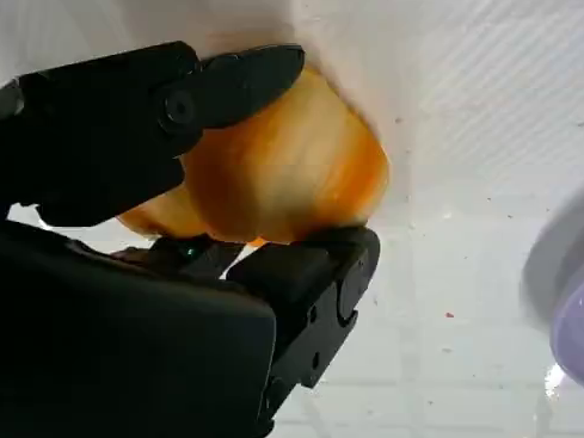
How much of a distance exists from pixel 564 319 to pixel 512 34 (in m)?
0.15

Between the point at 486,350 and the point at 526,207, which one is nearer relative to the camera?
the point at 526,207

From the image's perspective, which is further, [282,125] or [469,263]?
[469,263]

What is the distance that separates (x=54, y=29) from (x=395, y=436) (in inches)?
15.61

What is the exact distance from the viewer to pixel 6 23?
0.16 metres

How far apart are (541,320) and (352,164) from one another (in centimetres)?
16.5

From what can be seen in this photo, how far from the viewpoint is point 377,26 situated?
14.2 centimetres

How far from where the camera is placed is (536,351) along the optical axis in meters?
0.27

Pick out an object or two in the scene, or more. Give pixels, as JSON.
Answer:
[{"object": "bread", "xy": [282, 167]}]

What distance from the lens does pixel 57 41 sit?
16.1 cm

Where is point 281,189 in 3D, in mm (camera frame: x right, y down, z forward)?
(-3, -9, 141)

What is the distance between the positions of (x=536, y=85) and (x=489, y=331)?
0.519ft

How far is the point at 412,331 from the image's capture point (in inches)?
10.79

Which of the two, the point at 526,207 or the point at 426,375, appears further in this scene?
the point at 426,375

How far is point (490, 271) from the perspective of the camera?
0.22 meters

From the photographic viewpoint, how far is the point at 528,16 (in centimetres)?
13.4

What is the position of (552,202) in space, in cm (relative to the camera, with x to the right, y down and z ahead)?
(10.2, -0.7, 18.5)

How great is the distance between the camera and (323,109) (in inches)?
5.73
